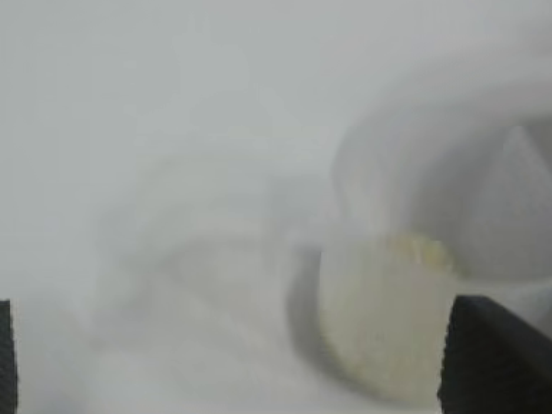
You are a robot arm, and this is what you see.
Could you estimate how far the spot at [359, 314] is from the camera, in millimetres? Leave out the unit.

245

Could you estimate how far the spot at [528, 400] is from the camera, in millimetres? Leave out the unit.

97

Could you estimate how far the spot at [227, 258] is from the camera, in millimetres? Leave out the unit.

274

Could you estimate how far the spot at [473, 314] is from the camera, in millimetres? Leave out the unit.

114

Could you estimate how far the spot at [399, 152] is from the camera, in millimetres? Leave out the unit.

319

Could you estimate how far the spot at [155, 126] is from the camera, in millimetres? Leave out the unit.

314

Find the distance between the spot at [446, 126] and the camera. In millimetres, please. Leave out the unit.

332

